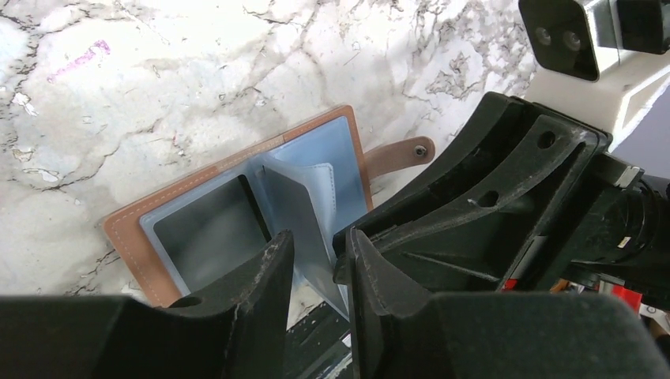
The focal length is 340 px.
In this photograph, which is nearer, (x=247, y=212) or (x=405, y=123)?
(x=247, y=212)

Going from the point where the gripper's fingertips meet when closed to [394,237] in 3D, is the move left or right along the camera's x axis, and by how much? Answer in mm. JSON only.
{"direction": "right", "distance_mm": 34}

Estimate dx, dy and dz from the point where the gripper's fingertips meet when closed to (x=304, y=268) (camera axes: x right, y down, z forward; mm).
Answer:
(-13, 27, 57)

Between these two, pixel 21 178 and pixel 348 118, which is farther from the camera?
pixel 348 118

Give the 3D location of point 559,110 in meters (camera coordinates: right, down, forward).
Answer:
(0.109, -0.041, 0.167)

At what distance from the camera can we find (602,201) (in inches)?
5.66

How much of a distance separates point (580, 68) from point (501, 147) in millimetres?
47

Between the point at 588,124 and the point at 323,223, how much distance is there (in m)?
0.130

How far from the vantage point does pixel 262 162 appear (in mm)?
193

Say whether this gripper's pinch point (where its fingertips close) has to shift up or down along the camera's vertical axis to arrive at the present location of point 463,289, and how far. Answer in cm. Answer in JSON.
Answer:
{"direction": "down", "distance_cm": 3.1}

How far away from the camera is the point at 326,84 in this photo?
0.726ft

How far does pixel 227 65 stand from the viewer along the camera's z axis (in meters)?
0.177

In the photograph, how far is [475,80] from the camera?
0.342 meters

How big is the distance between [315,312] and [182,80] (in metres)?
0.180

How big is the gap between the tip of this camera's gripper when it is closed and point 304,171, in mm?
34

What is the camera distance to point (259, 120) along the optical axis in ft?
0.639

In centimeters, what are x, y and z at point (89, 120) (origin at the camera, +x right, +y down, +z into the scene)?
(-10.5, -3.1, 14.3)

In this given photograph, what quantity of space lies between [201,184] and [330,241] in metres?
0.074

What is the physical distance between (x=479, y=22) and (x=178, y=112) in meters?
0.296

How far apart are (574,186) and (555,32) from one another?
0.070m

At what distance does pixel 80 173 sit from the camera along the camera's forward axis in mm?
144

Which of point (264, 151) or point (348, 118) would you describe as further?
point (348, 118)

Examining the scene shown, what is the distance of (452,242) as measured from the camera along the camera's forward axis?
0.168m

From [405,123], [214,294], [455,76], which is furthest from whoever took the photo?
[455,76]

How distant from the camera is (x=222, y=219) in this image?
184mm

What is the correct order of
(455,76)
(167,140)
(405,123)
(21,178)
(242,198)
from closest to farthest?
1. (21,178)
2. (167,140)
3. (242,198)
4. (405,123)
5. (455,76)

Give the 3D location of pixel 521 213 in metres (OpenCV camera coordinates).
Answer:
(0.083, 0.009, 0.155)
